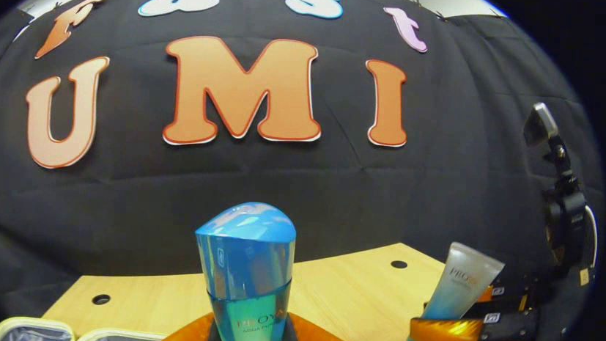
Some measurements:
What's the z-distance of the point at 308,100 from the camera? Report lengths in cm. 60.2 cm
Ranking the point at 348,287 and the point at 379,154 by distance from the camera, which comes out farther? the point at 379,154
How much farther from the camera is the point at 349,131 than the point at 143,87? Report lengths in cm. 20.9 cm
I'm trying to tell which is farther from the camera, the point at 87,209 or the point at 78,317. the point at 87,209
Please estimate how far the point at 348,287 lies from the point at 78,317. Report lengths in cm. 69.8 cm
